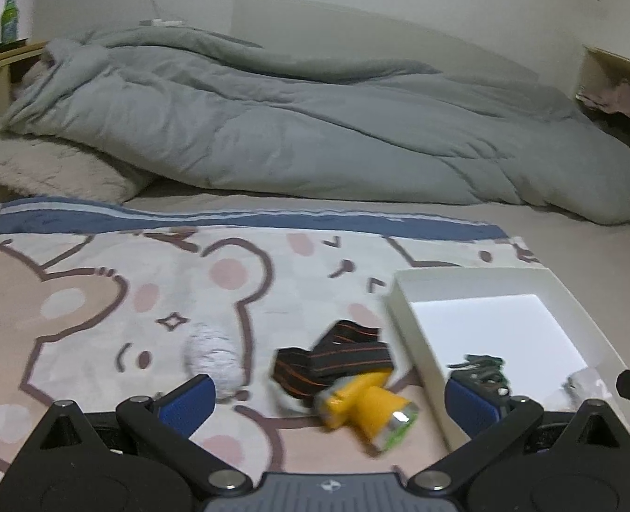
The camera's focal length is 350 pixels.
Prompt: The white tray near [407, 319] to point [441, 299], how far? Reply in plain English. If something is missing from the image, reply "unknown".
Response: Around 100mm.

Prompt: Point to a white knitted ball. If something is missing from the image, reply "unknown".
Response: [215, 362]

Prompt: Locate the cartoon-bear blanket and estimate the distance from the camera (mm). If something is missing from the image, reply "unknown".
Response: [97, 310], 348mm

